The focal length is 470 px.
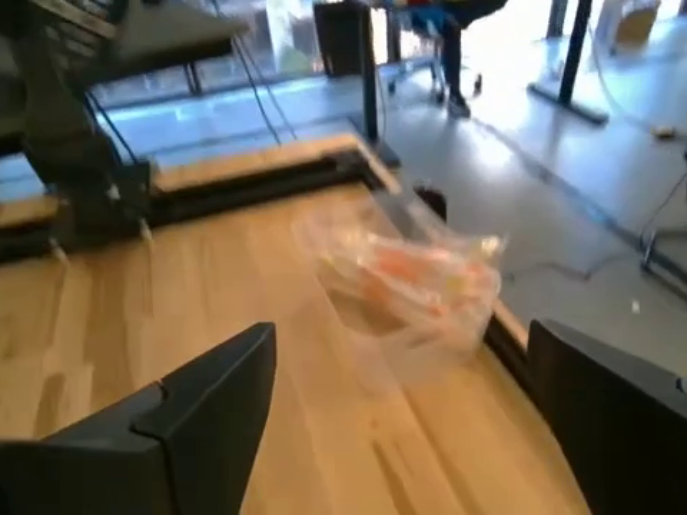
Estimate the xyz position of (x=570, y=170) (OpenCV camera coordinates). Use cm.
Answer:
(116.8, -44.6, 231.5)

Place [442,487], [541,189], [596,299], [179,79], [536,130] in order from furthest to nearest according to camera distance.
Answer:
[179,79]
[536,130]
[541,189]
[596,299]
[442,487]

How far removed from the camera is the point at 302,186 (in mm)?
680

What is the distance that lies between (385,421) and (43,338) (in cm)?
36.8

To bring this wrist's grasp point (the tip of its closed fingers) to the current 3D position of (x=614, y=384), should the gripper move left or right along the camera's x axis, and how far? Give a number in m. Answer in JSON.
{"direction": "right", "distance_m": 0.028}

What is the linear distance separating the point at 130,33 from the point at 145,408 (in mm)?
1082

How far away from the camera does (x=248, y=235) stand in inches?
24.16

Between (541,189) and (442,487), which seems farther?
(541,189)

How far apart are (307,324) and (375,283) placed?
95mm

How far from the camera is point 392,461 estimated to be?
1.170ft

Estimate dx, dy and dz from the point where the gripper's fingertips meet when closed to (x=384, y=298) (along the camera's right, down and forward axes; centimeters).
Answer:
(2.2, 1.9, 32.2)

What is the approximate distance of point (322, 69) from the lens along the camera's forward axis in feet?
11.53

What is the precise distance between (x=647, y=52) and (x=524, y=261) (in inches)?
121.42

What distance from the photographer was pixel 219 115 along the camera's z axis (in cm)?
318.7

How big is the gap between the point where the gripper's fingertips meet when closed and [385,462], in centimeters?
28.5

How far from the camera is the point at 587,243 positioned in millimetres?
1851

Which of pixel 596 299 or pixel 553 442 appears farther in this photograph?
pixel 596 299

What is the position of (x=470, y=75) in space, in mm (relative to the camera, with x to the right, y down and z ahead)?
(917, -1317, 3288)

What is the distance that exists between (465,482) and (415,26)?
10.186 feet

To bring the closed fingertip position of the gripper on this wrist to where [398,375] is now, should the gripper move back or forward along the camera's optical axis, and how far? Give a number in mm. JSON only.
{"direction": "forward", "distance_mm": 285}

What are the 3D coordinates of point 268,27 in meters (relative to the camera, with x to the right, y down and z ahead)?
(-0.545, -1.682, 3.405)

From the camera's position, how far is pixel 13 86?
883 mm

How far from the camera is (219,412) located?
7.5cm

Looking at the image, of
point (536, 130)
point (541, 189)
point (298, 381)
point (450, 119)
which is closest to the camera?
point (298, 381)

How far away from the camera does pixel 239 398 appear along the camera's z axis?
8.2 centimetres

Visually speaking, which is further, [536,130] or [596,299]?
[536,130]

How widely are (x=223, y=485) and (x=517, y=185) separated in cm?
237.9
